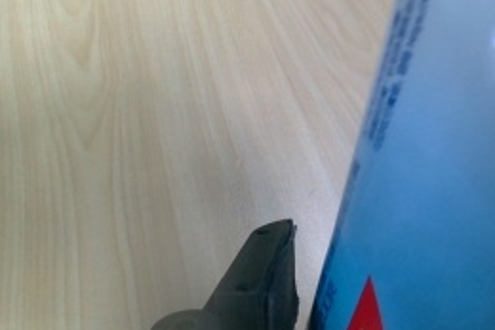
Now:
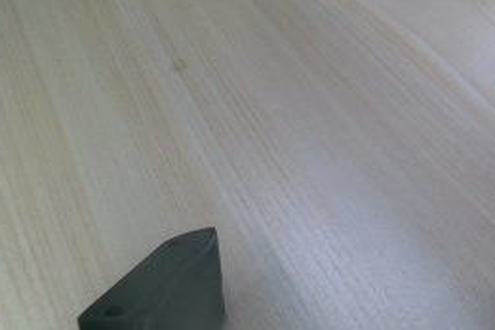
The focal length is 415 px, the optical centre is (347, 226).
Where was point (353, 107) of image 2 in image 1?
out of view
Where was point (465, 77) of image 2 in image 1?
out of view
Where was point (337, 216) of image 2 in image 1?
out of view
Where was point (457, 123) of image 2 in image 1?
out of view
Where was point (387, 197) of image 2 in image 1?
out of view
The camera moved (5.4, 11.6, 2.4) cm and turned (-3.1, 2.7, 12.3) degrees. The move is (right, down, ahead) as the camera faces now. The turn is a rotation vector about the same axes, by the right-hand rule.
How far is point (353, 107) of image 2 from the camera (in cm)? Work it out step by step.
Same point in image 1: out of view, so can't triangulate
Depth by eye ≈ 13.7 cm
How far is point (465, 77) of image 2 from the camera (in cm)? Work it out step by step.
Same point in image 1: out of view, so can't triangulate
Depth by eye ≈ 14.4 cm
